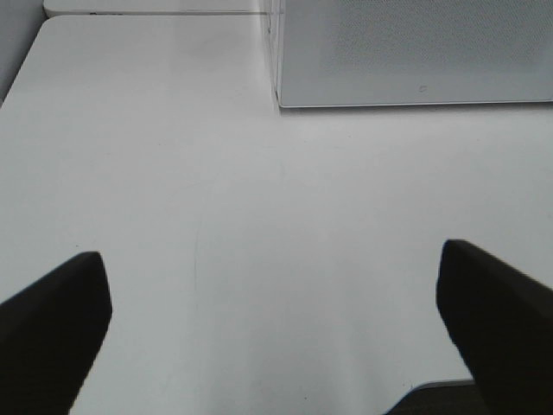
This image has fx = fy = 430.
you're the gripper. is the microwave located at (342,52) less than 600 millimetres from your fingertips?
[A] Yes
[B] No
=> A
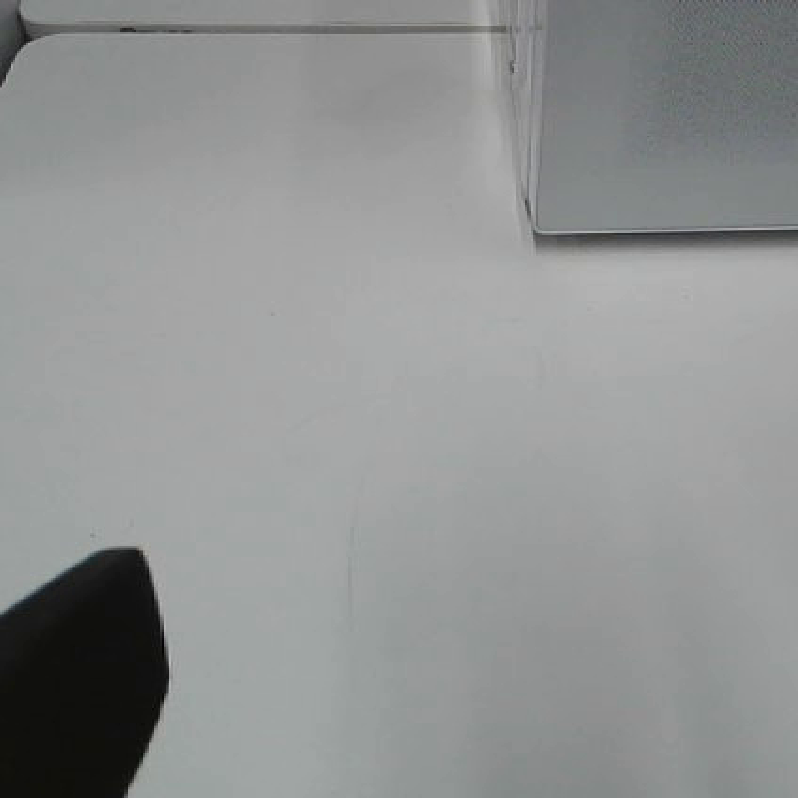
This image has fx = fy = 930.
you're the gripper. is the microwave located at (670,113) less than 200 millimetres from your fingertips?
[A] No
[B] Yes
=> A
